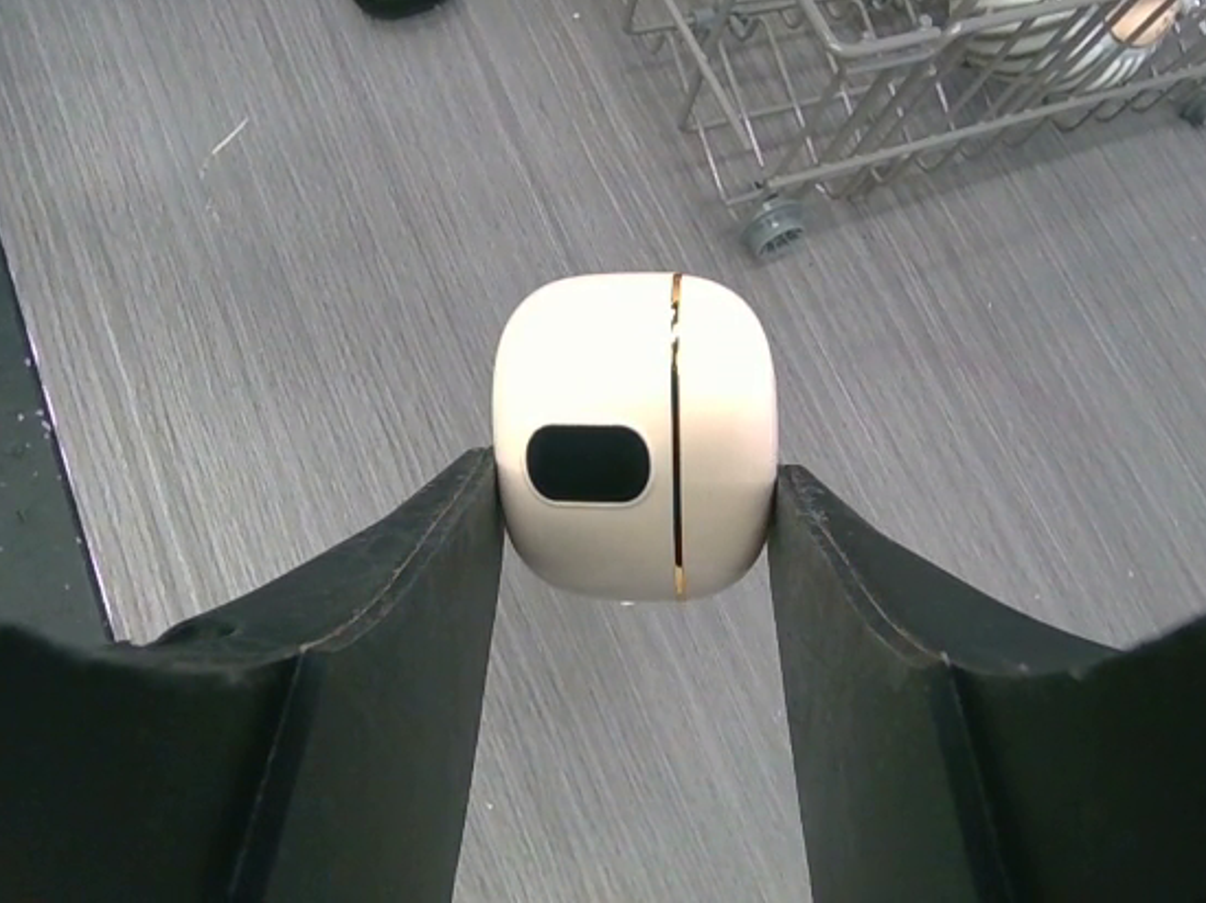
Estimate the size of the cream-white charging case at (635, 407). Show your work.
True size ≈ 5.2 cm
Opposite edges: (635, 275), (635, 599)
Size in pixels = 599 - 275 = 324 px
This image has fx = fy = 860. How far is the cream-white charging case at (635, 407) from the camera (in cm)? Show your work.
Depth = focal length × true size / size in pixels = 860 × 5.2 / 324 = 13.8 cm
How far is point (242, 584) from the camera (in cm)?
33.9
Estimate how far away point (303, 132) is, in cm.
40.3
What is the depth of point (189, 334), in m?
0.364
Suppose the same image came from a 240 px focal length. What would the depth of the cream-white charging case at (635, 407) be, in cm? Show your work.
Depth = focal length × true size / size in pixels = 240 × 5.2 / 324 = 3.9 cm
